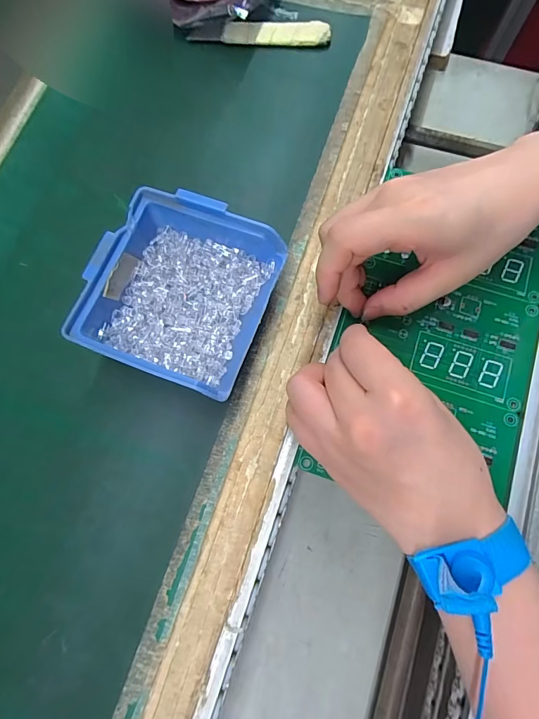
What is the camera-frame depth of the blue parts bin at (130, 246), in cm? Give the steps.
Opposite edges: (210, 198), (140, 370)
Physical size across the view ≈ 11.2 cm
Apparent size = √((210 − 140)² + (370 − 198)²) = 186 px
Focal length ≈ 400 px
Distance from the camera = focal length × physical size / apparent size = 400 × 11.2 / 186 = 24.1 cm
